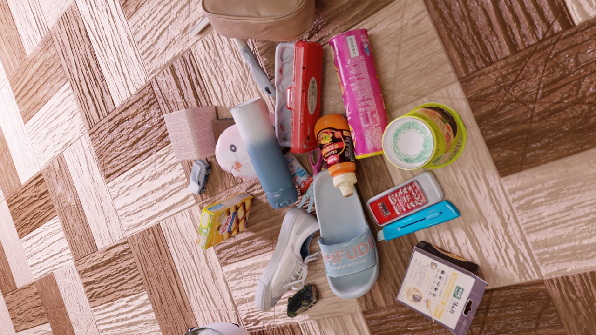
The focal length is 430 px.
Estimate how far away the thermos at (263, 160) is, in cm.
82.0
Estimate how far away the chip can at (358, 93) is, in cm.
73.3
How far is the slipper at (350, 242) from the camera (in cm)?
78.1
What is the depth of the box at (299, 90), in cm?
79.8
